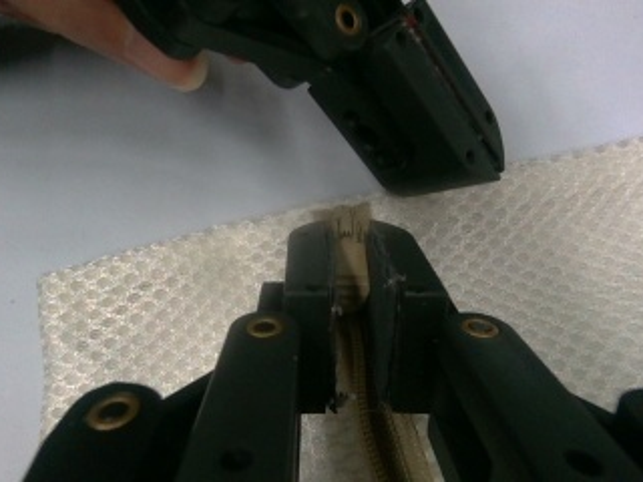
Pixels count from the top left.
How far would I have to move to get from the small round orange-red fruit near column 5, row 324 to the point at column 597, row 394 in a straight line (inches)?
Not visible
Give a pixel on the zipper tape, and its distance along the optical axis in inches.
column 350, row 217, 4.0in
